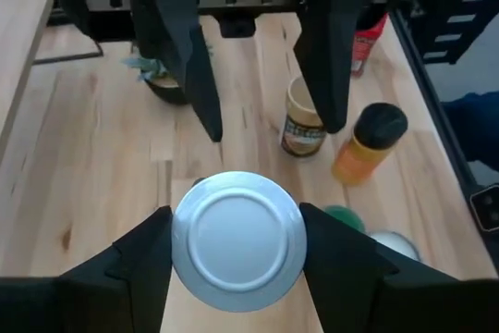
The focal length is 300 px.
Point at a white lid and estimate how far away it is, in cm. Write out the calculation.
Position in the image: (238, 227)
Edge pixels: (239, 171), (239, 311)
Apparent span = 311 - 171 = 140 px
Actual span ~ 4.4 cm
Distance from the camera = focal length * actual span / apparent span = 300 * 4.4 / 140 = 9.4 cm
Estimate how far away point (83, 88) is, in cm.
50.6
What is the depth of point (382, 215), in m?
0.361
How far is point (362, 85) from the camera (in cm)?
45.1
